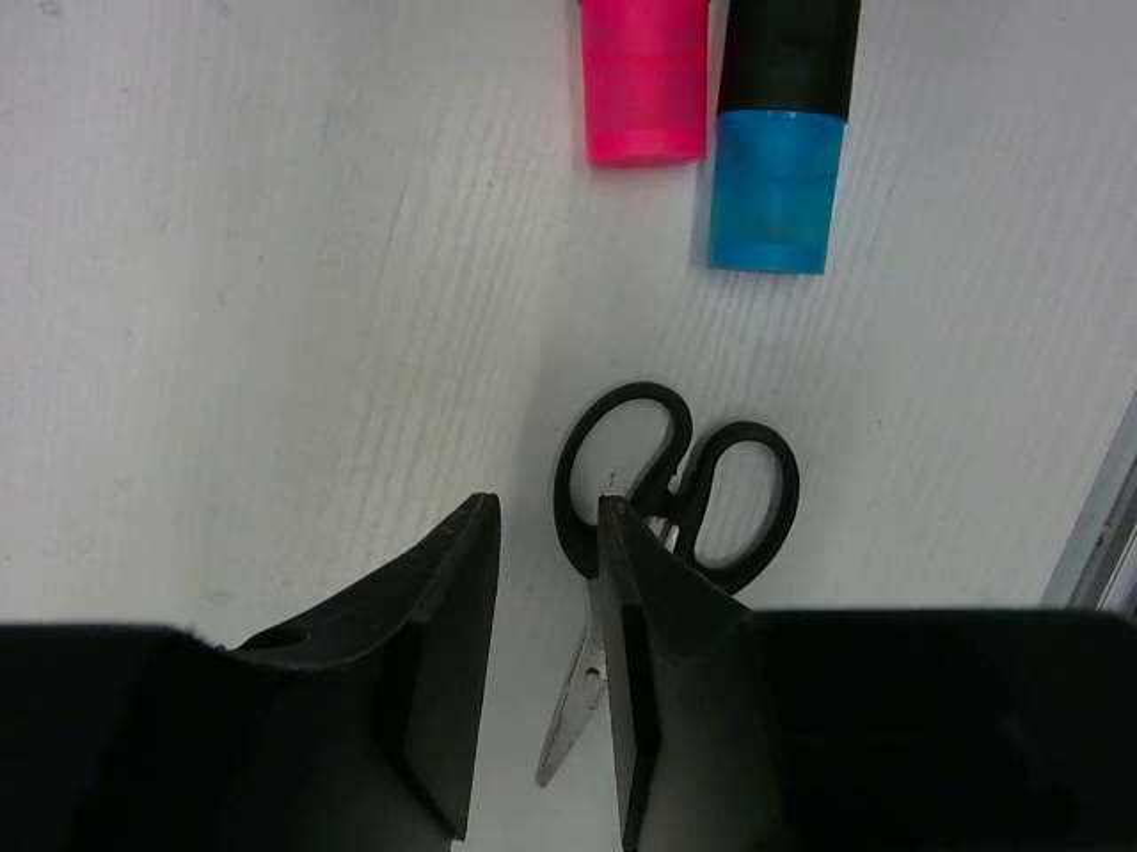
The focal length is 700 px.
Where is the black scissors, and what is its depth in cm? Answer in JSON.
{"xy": [681, 510], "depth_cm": 17.4}
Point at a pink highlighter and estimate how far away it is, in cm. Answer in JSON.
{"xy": [642, 45], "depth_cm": 13.9}
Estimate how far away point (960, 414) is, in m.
0.171
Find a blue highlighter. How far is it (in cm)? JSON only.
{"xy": [791, 48], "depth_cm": 13.9}
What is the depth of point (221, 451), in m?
0.175
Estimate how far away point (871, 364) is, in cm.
16.8
